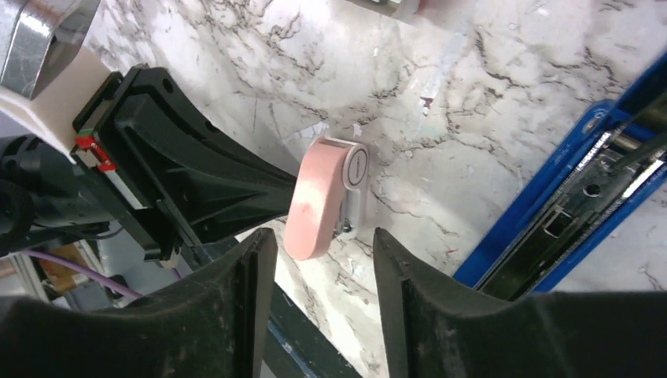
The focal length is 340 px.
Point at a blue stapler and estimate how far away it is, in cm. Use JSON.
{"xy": [603, 171], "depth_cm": 10.2}
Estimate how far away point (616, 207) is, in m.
0.103
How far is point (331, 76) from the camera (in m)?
0.198
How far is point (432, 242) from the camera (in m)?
0.186
